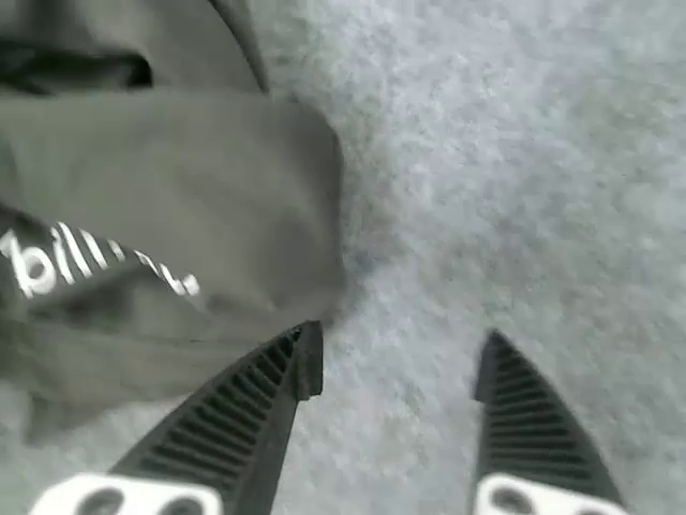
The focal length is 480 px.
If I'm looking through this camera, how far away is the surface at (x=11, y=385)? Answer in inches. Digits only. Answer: 7.7
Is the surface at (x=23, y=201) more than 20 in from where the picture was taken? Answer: No
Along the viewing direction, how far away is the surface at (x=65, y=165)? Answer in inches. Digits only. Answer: 6.6
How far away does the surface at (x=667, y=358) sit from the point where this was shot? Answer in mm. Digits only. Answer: 213
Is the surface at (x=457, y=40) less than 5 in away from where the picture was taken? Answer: No
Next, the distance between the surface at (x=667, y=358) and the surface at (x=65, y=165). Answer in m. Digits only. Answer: 0.253
